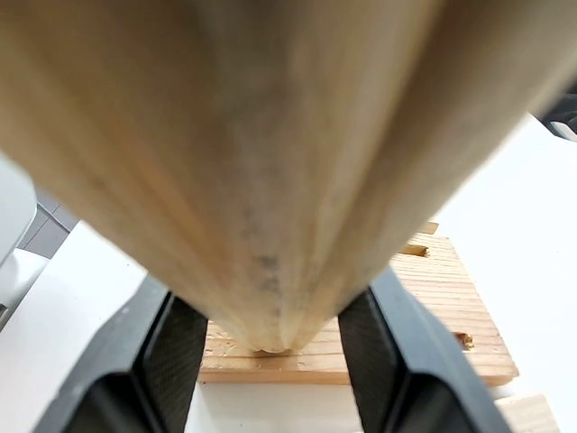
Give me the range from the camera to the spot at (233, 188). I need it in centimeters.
4.6cm
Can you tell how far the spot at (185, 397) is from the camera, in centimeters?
7.1cm
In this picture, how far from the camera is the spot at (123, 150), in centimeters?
4.3cm
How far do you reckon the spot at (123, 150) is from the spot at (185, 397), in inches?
2.4in
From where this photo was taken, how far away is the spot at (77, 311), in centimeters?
18.8cm
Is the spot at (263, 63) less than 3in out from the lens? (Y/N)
Y
